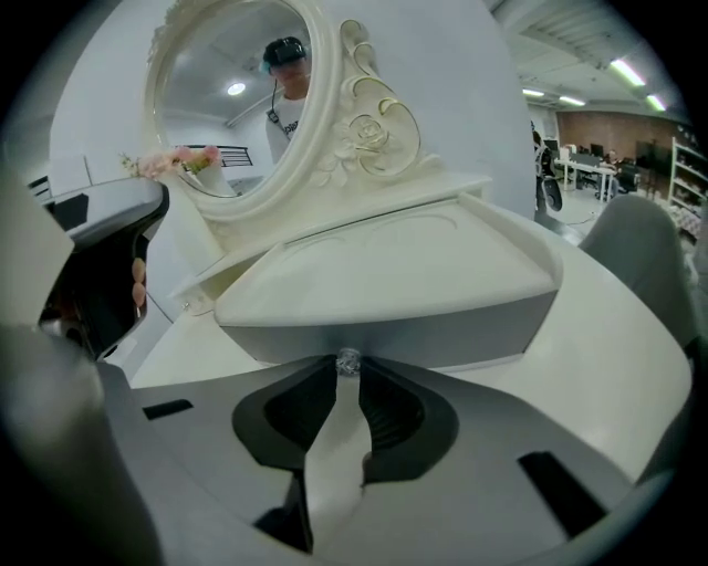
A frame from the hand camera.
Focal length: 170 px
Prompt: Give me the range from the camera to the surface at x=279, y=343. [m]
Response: 0.123 m.

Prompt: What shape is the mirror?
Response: Oval

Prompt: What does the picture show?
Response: A gripper reaches toward a white vanity with an ornate mirror that reflects a person wearing a headset, with an office-like room in the background.

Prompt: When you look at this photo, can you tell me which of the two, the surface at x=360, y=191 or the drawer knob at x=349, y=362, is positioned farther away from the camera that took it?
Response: The surface at x=360, y=191.

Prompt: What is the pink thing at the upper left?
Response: It is a bunch of pink flowers.

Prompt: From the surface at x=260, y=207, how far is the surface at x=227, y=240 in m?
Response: 0.147 m.

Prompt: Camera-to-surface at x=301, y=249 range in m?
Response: 0.196 m.

